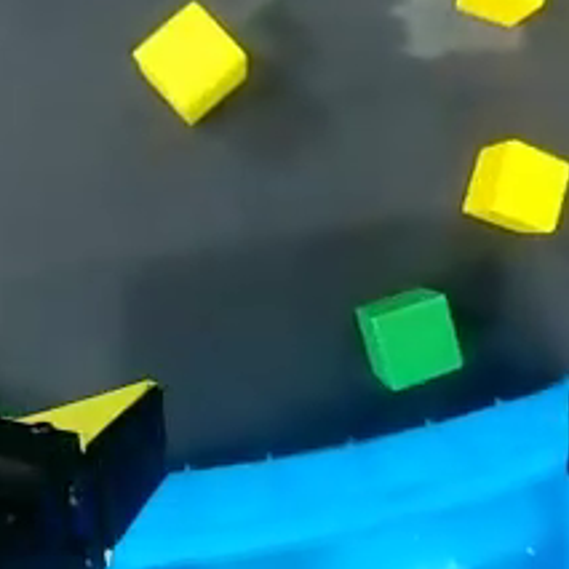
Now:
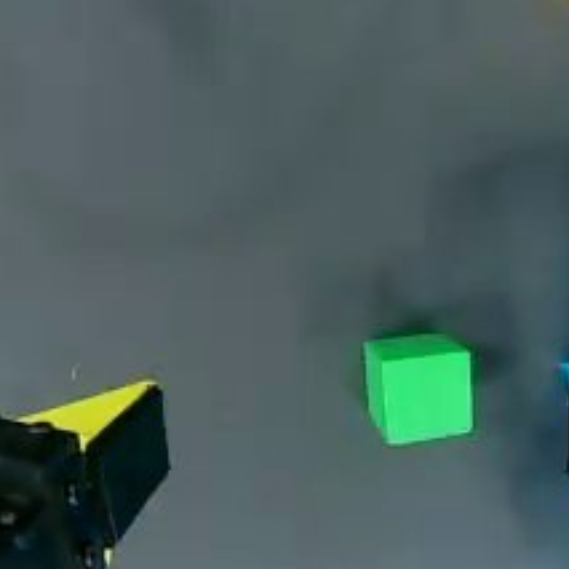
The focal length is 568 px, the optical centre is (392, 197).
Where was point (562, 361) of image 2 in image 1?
hidden
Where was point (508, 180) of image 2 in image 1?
[71, 288]
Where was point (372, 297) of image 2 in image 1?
out of view
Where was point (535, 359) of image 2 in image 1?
hidden
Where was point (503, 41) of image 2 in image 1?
[92, 151]
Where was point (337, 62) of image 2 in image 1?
out of view
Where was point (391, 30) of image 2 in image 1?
out of view
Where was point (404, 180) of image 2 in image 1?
out of view
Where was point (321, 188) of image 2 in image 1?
out of view
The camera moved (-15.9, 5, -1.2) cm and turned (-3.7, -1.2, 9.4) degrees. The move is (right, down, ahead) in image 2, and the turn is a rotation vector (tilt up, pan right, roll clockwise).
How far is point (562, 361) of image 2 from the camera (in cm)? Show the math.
Same point in image 1: hidden, so can't triangulate
Depth by eye ≈ 21.6 cm
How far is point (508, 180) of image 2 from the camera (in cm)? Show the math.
Same point in image 1: (71, 288)
Lens distortion: too large to triangulate
Depth by eye ≈ 21.2 cm
